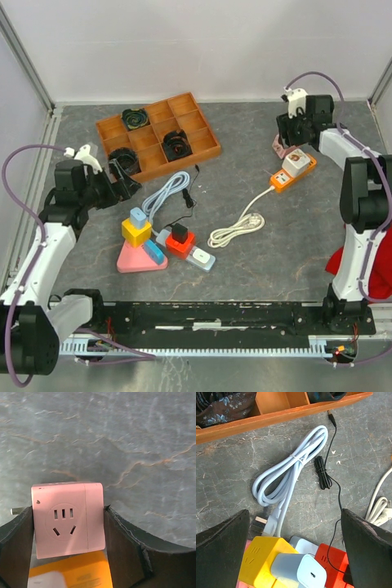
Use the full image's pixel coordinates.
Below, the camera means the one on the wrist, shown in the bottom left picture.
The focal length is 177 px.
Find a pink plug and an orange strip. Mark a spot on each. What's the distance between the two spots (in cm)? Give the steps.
Pink plug: pixel (67, 518), depth ~ 14.1 cm
Orange strip: pixel (71, 572), depth ~ 17.9 cm
Gap across the image ~ 6.0 cm
Depth gap = 17.9 - 14.1 = 3.8 cm
Straight-line distance = sqrt(gap across the image**2 + depth gap**2) = sqrt(6.0**2 + 3.8**2) = 7.1 cm
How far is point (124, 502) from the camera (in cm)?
21.2
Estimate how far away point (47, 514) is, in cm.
13.8
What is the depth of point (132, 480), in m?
0.212
